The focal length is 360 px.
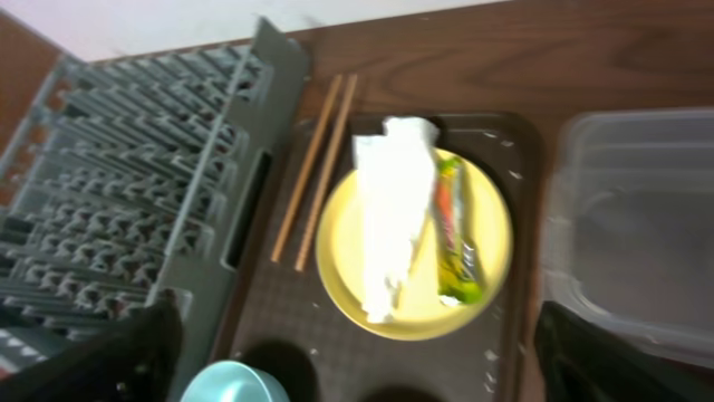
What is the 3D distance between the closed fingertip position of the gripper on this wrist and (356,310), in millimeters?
260

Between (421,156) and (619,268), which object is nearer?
(619,268)

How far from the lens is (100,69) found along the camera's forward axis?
0.599 meters

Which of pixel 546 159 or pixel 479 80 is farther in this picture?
pixel 479 80

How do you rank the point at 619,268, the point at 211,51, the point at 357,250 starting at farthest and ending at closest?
the point at 211,51, the point at 357,250, the point at 619,268

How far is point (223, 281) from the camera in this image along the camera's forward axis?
1.355ft

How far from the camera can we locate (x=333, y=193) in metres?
0.390

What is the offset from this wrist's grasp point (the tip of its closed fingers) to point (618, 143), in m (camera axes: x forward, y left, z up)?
(0.152, -0.182, 0.073)

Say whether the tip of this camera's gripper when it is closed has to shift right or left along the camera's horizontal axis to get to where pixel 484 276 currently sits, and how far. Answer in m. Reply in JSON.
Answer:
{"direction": "right", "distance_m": 0.113}

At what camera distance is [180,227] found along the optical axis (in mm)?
365

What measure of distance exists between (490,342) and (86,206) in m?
0.651

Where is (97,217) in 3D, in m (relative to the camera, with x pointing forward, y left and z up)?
(0.569, 0.406, -0.028)

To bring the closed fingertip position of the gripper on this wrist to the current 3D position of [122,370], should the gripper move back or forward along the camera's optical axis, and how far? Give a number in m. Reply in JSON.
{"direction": "back", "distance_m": 0.022}

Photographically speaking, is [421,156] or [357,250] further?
[357,250]

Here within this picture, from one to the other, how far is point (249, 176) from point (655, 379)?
421 millimetres

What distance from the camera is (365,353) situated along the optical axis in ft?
1.111

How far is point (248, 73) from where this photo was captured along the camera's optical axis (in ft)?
1.425

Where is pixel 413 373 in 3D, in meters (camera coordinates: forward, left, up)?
(0.315, -0.052, -0.152)

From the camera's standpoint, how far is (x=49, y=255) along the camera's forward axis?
0.582m

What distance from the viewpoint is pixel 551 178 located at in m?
0.320

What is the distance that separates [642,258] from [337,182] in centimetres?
28.8

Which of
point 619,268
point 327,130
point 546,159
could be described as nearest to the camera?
point 619,268

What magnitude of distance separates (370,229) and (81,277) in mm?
463

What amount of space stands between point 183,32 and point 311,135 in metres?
0.365

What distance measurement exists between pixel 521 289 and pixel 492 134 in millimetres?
152

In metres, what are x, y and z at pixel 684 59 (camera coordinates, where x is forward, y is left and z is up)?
(0.313, -0.288, 0.122)

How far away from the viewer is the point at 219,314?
1.343 ft
